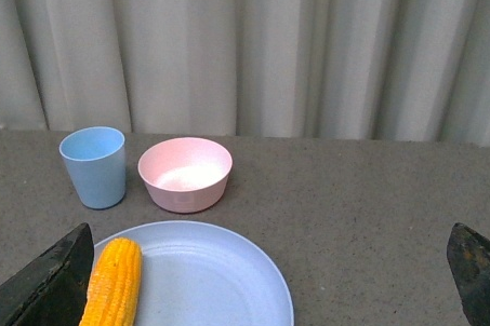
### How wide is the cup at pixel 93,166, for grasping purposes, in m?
Probably around 0.067 meters.

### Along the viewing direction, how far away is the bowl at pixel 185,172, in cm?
The depth is 59.5 centimeters.

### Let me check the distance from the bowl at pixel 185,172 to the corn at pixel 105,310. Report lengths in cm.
roughly 26.4 centimeters

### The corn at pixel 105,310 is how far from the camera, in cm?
Approximately 35.2 centimeters.

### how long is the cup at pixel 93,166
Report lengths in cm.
It measures roughly 10.4 centimeters.

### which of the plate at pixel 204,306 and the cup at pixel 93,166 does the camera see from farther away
The cup is further away.

